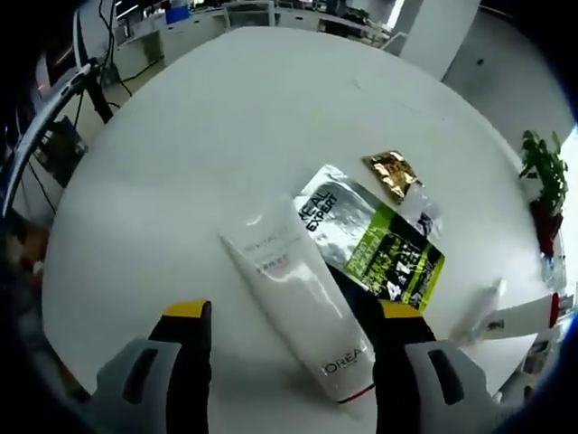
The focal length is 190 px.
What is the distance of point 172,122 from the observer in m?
0.20

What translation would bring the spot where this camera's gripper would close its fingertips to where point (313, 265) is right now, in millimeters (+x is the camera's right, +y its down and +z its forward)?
(17, -18, 1)

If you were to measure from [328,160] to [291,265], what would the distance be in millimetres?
118

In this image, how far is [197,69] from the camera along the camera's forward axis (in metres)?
0.28

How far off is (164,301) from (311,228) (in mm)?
135

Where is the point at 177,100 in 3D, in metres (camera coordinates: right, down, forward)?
(-0.182, -0.183, 0.220)

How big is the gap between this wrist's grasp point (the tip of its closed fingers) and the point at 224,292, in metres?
0.05

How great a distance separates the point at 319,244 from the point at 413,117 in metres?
0.31

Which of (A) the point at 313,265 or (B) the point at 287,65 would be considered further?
(B) the point at 287,65

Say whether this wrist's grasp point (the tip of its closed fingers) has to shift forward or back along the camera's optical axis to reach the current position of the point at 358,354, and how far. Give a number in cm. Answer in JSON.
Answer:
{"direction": "back", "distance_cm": 3.1}

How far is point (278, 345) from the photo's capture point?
0.380 feet

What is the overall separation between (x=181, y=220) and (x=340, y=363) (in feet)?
0.54

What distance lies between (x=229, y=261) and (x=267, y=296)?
4.0 cm

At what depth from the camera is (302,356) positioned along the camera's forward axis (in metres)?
0.10

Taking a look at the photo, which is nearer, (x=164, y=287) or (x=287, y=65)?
(x=164, y=287)

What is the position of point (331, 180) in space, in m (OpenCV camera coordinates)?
(0.036, -0.034, 0.173)

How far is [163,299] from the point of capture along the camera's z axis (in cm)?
11.7

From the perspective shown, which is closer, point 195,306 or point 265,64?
point 195,306

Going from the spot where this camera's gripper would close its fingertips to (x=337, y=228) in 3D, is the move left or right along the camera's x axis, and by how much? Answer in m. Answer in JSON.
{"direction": "right", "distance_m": 0.039}

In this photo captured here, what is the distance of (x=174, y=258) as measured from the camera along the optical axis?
0.13m

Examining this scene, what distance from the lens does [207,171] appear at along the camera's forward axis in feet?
0.56

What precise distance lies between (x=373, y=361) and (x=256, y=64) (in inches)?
18.06

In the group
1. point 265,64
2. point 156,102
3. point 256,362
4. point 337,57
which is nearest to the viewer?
point 256,362

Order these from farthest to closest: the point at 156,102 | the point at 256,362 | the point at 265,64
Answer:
the point at 265,64, the point at 156,102, the point at 256,362

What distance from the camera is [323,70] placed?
29.6 centimetres

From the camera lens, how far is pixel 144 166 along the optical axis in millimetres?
165

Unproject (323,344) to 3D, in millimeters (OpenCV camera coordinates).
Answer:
(20, 81, 101)
